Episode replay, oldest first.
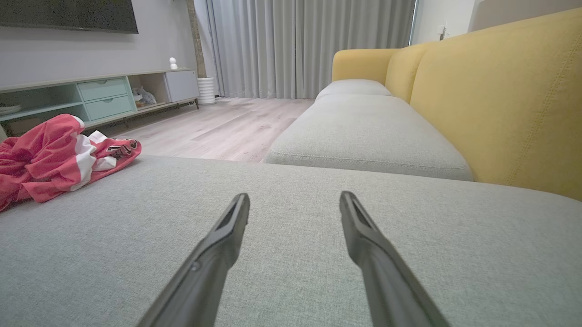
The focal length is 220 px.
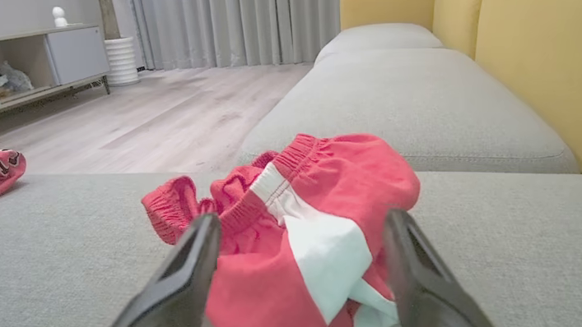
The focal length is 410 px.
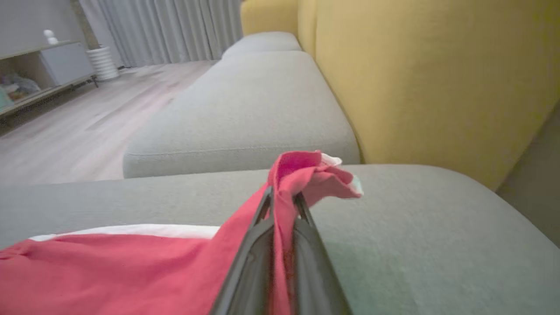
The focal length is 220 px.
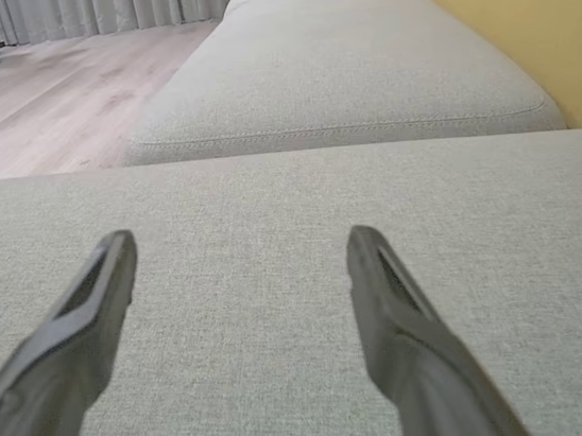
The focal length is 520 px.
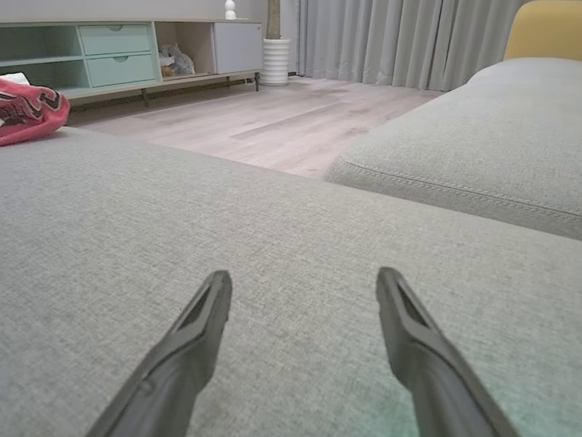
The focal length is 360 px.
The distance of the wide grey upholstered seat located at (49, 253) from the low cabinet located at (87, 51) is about 2141 mm.
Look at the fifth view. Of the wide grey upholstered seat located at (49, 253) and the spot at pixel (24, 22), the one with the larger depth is the spot at pixel (24, 22).
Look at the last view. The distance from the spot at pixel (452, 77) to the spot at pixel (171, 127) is 2484 mm.
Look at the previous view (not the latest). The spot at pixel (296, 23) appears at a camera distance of 1013 mm.
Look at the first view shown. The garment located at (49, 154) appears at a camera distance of 351 mm.
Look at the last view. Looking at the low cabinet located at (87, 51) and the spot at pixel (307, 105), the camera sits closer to the low cabinet located at (87, 51).
